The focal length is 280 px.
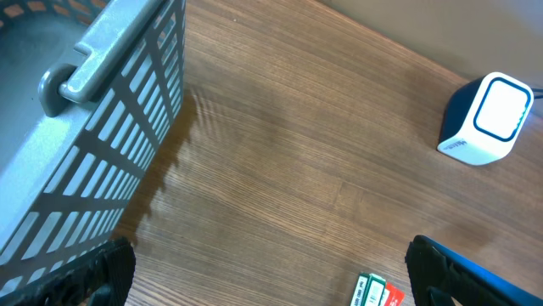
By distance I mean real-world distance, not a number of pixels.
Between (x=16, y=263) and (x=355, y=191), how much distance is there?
0.378 meters

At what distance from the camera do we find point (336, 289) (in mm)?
378

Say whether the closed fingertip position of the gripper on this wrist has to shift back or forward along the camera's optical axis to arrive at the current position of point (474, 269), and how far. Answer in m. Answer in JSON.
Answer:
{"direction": "back", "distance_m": 0.027}

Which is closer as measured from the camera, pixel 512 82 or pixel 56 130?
pixel 56 130

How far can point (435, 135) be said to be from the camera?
1.523 ft

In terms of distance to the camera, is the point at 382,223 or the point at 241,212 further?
the point at 382,223

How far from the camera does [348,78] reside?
45.6 cm

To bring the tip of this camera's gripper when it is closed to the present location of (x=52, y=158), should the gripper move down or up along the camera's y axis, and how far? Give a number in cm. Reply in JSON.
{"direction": "up", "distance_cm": 3.2}

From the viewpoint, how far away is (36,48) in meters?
0.344

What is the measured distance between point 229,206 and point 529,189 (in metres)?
0.521

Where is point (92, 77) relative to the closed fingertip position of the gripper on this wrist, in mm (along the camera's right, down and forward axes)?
(-68, -63, 10)

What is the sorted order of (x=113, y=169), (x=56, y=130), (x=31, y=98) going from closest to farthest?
(x=56, y=130), (x=113, y=169), (x=31, y=98)

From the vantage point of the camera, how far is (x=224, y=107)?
1.328 ft

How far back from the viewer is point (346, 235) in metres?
0.398

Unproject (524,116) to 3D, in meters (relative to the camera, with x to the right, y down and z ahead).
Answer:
(0.377, -0.057, 0.407)

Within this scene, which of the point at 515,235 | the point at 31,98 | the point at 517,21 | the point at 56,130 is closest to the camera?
the point at 56,130

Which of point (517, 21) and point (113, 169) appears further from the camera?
point (517, 21)

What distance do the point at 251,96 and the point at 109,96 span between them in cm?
28.6

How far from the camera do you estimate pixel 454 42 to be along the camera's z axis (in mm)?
456

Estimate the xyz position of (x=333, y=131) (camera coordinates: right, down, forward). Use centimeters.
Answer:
(9.6, -3.5, 43.0)

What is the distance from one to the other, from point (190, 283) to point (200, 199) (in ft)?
0.346

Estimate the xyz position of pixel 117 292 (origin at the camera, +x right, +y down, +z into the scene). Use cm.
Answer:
(-4.9, 4.4, 8.6)

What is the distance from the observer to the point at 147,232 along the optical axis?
348mm

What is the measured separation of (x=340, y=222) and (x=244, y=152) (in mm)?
172

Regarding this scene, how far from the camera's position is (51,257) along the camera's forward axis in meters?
0.159

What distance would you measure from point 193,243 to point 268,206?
0.110 metres

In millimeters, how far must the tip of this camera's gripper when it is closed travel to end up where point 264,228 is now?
291
